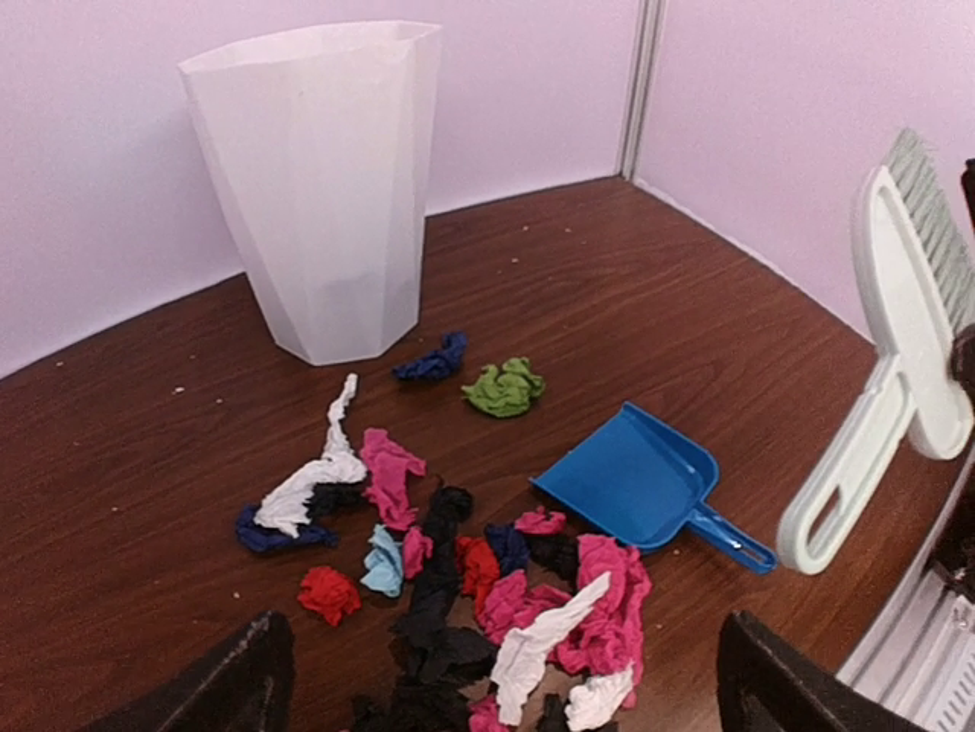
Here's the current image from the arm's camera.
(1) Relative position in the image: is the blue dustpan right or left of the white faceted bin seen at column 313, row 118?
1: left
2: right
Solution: 2
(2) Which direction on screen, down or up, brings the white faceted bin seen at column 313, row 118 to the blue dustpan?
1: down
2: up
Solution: 1
